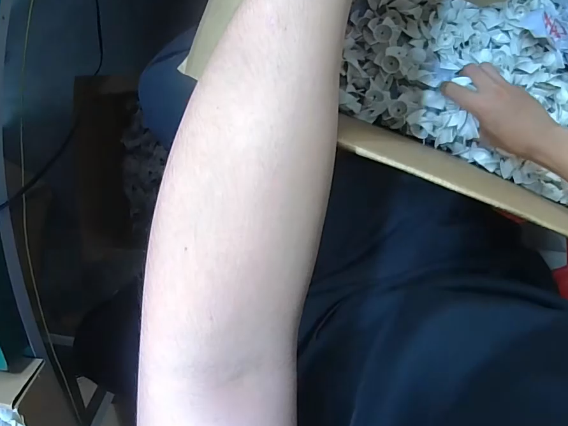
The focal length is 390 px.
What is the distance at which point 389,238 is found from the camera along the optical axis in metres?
0.370

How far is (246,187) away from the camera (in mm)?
171

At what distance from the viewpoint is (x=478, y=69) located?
407mm

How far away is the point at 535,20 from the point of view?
392mm

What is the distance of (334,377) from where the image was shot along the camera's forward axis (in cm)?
31.3

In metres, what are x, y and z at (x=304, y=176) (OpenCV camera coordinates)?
(0.009, -0.017, 0.182)

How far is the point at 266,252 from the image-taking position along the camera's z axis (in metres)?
0.178

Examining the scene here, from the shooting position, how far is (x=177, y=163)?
7.11 inches

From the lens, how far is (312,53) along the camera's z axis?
0.173 meters

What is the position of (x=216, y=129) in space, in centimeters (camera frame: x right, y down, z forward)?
(-3.2, -3.7, 17.3)

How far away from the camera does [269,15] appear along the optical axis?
170mm
